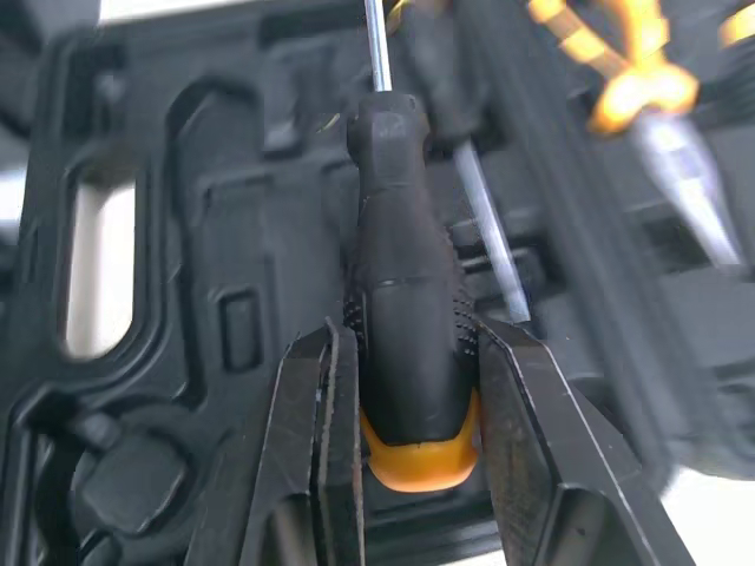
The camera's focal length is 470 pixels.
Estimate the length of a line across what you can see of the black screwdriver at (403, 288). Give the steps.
Real size ≈ 8.7 cm
Edge pixels: (372, 93), (436, 489)
Size in pixels = √((436 - 372)² + (489 - 93)²) = 401 px
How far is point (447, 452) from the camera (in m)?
0.082
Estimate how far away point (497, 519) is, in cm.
7.9
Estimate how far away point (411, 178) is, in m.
0.101
